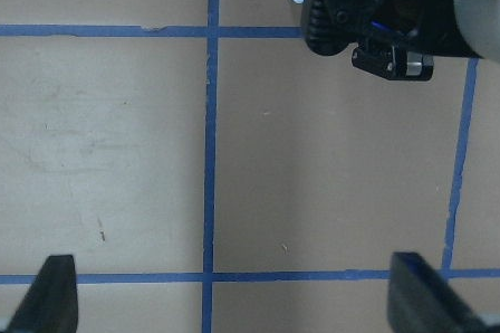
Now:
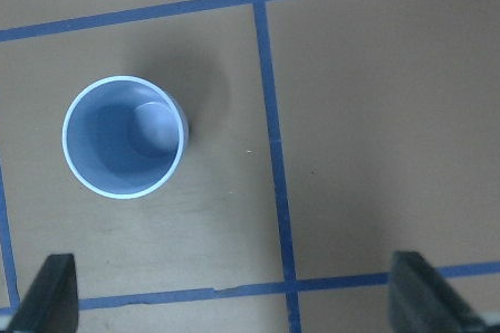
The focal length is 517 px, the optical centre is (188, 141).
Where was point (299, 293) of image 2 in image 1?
[219, 38]
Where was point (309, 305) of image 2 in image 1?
[227, 52]
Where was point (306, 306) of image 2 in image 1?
[224, 52]
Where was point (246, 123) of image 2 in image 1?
out of view
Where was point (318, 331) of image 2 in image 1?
[232, 76]
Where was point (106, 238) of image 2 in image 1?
out of view
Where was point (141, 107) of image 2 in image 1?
out of view
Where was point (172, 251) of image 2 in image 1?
out of view
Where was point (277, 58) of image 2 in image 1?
out of view
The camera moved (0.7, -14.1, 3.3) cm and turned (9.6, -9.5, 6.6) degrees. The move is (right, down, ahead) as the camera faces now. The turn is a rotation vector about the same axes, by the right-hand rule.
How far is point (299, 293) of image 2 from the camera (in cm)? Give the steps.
Match in image 1: (219, 38)
Lens distortion: small
Without the rotation = (219, 38) rotated by (-9.6, 9.5, -6.6) degrees = (298, 117)
Shift in y = 117 − 293 = -176 px
Pixels from centre = 117 − 141 = -24 px
Depth = (focal length × move down − pixels from centre × move ahead) / shift = (517 × (-14.1) − (-24) × 3.3) / (-176) = (-7289.7 − (-79.2)) / (-176) = -7210.5 / (-176) = 41.0 cm
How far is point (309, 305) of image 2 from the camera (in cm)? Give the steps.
Match in image 1: (227, 52)
Lens distortion: small
Without the rotation = (227, 52) rotated by (-9.6, 9.5, -6.6) degrees = (308, 129)
Shift in y = 129 − 305 = -176 px
Pixels from centre = 129 − 141 = -12 px
Depth = (focal length × move down − pixels from centre × move ahead) / shift = (517 × (-14.1) − (-12) × 3.3) / (-176) = (-7289.7 − (-39.6)) / (-176) = -7250.1 / (-176) = 41.2 cm
